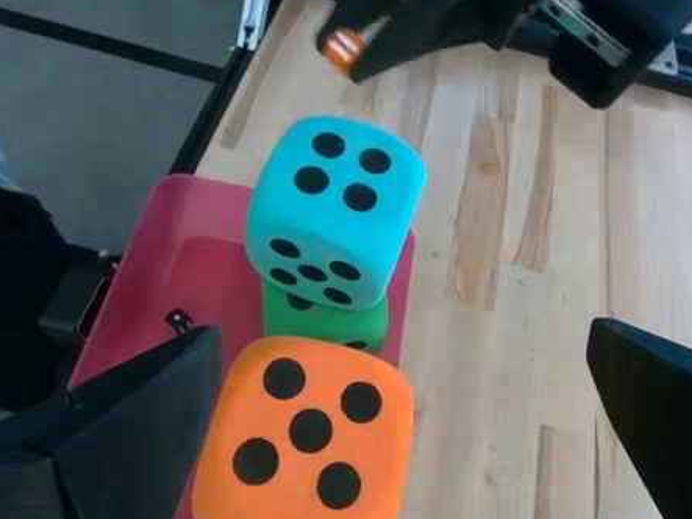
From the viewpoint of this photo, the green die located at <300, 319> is 30.6 cm away.
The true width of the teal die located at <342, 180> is 7.7 cm.
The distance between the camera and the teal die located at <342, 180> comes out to 25.5 cm.
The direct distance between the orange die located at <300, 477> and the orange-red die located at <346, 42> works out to 16.9 cm.
